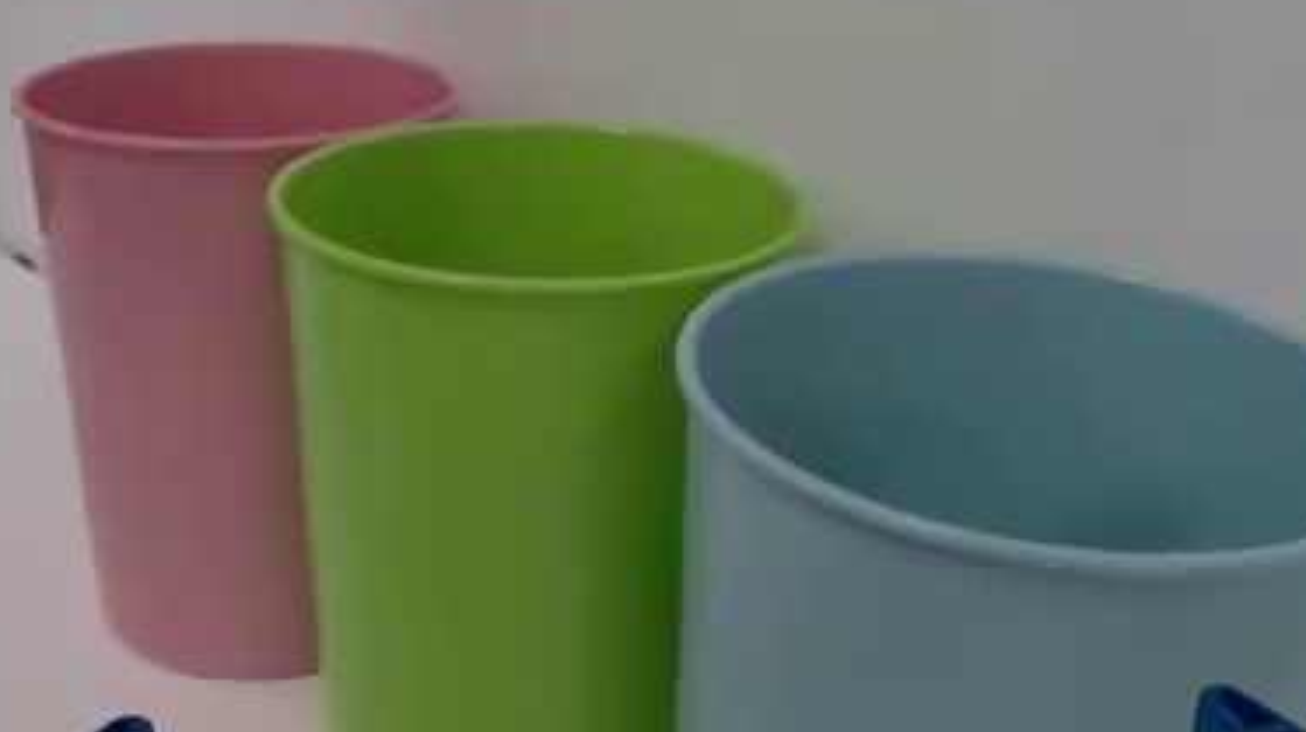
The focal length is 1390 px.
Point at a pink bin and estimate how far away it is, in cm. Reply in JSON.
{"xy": [159, 246], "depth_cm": 46.6}
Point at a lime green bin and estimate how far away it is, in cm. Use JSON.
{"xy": [488, 394], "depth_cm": 36.7}
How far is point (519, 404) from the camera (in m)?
0.37
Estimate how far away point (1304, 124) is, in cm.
37.0
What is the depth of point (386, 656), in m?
0.42
